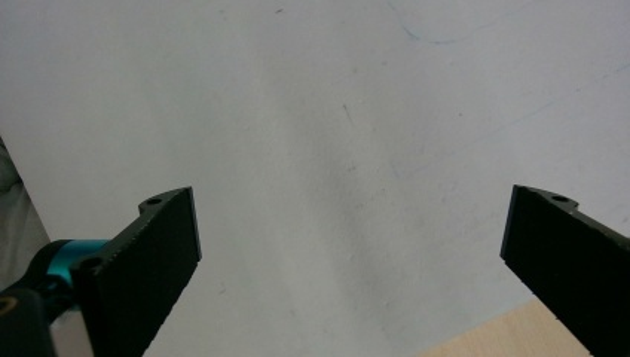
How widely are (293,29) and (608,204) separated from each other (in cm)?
26.2

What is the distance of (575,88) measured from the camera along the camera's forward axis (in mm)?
233

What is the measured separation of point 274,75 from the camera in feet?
0.769

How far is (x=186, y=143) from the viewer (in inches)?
9.24

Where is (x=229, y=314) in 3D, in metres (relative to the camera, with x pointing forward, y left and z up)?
(0.234, 0.062, -0.099)

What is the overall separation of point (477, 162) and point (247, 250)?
0.179 meters

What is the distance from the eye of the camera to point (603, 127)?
233 millimetres

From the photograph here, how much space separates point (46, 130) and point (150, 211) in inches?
8.86

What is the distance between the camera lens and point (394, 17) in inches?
9.21

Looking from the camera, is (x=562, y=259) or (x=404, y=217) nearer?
(x=562, y=259)

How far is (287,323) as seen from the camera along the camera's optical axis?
23.4 cm

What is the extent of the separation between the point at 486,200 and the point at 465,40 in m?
0.117

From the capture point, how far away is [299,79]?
0.234 metres

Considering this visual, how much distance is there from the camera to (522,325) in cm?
23.4

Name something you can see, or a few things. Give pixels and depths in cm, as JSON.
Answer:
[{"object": "white sheet", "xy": [312, 112], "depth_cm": 23.4}]

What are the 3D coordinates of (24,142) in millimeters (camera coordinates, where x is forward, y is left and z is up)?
(236, 213, 26)

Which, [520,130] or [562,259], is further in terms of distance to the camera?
[520,130]

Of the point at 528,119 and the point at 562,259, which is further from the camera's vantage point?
the point at 528,119
